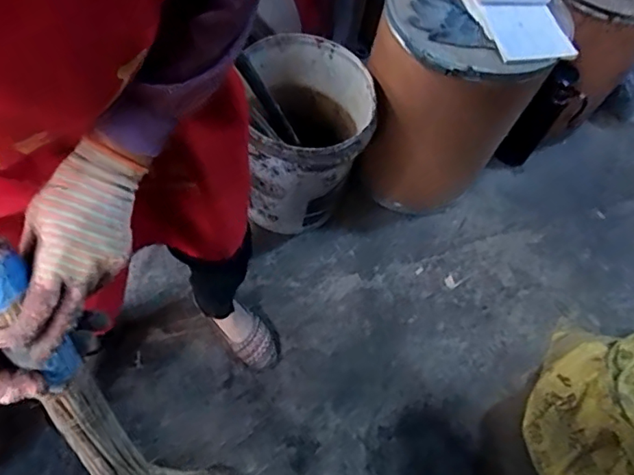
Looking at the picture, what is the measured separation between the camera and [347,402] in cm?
110.4

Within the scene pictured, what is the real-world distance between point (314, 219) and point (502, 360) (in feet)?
1.671

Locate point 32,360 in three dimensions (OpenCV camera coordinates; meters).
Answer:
(-0.221, 0.095, 0.397)

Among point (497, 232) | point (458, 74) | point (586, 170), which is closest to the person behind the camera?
point (458, 74)

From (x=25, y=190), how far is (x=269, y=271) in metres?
0.815

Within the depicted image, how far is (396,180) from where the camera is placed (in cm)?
124.1

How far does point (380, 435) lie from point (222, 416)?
1.031ft

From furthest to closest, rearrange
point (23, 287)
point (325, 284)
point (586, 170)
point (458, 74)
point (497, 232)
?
point (586, 170) → point (497, 232) → point (325, 284) → point (458, 74) → point (23, 287)

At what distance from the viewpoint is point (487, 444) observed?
1113 mm

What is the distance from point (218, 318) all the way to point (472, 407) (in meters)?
0.556

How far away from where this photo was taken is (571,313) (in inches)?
49.70

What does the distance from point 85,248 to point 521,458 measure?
1015 millimetres

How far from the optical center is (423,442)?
1.098 metres

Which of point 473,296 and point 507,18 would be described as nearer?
point 507,18

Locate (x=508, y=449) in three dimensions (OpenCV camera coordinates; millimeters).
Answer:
(373, 414, 1110)

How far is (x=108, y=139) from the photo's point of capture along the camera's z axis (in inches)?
14.89

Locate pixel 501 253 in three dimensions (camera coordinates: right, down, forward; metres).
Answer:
(0.449, 0.035, 1.340)

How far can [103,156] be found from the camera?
382 millimetres

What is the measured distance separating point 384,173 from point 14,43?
1.107m

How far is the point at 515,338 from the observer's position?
1.242m

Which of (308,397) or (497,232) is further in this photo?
(497,232)

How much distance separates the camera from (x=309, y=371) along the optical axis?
44.28 inches

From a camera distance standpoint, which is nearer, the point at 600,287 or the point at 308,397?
the point at 308,397
